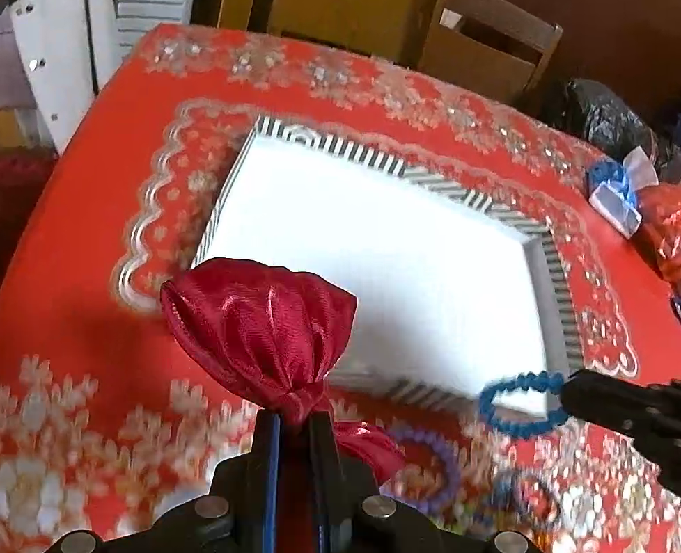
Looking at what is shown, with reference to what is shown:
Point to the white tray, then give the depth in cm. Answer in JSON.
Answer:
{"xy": [550, 279], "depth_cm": 40.5}

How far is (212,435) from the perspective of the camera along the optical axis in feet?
0.78

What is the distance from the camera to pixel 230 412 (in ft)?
0.82

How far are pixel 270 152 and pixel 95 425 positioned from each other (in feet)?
0.94

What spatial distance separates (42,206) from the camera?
291 millimetres

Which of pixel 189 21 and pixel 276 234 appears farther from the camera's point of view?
pixel 189 21

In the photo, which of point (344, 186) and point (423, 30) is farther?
point (423, 30)

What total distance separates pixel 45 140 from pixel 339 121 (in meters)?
0.73

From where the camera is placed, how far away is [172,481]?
0.21 meters

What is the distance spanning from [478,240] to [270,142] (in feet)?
0.75

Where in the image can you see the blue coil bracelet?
(522, 405)

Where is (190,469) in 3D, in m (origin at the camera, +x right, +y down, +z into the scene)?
(-0.086, 0.112, 0.220)

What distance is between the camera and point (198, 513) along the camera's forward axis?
0.07 m

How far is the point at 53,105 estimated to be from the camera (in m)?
0.67

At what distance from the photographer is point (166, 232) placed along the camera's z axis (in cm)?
31.3

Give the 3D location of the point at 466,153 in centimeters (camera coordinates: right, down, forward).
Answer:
(17.1, -16.8, 54.8)

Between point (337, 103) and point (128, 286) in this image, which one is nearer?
point (128, 286)

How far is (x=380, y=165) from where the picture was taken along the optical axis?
1.348 feet

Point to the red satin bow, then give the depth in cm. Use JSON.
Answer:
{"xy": [261, 335], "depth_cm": 12.4}

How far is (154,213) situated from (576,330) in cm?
38.5
